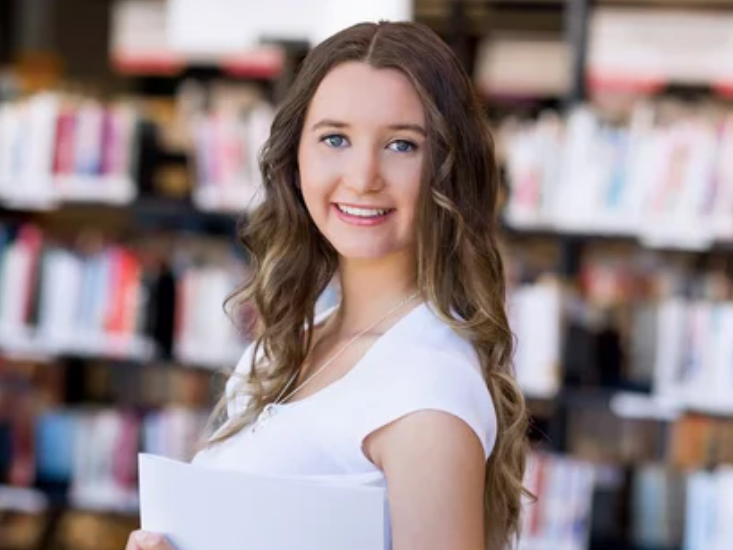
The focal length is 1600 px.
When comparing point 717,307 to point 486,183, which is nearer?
point 486,183

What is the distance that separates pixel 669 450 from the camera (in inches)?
197

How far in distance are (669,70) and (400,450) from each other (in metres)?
4.49

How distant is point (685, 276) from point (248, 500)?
362 cm

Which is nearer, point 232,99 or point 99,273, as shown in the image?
point 99,273

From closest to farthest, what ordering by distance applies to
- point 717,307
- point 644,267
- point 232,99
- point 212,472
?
1. point 212,472
2. point 717,307
3. point 644,267
4. point 232,99

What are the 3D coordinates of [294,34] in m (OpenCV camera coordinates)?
(-0.21, -0.69, 4.63)

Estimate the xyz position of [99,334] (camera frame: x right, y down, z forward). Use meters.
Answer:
(-0.81, 0.18, 4.84)

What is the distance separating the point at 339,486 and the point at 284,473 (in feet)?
0.57

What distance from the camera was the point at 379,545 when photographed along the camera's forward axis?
1.59 meters

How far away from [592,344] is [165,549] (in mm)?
3015

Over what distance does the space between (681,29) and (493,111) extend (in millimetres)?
1254

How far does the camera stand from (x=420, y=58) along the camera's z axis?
1.74 meters

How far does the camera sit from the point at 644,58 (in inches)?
232

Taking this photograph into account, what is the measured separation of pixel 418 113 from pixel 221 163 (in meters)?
3.09

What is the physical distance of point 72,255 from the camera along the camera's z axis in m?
4.87

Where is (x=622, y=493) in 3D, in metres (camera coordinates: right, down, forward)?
(0.73, 0.62, 4.58)

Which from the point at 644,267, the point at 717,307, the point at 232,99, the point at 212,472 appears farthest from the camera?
the point at 232,99

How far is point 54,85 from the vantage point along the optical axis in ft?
20.1

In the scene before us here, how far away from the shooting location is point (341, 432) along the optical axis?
5.55 feet

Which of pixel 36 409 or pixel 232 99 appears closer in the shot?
pixel 36 409

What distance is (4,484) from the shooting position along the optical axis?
16.2ft

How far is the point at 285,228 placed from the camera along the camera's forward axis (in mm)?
1971
